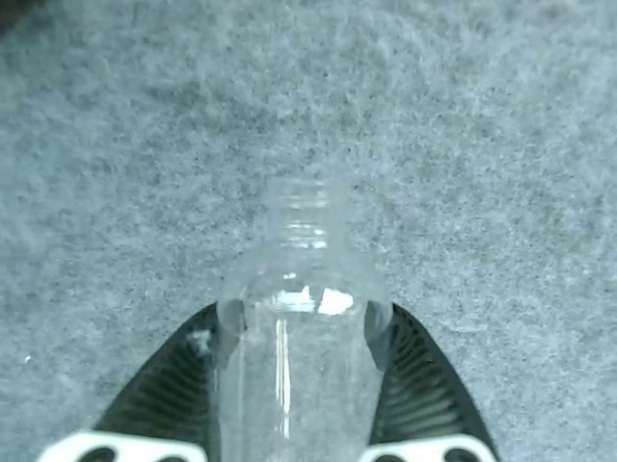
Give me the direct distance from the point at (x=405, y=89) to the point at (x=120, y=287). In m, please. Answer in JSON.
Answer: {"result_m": 0.121}
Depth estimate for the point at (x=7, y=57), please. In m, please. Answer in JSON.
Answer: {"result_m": 0.135}
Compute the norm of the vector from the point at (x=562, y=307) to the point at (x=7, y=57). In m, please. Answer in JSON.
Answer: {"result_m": 0.215}
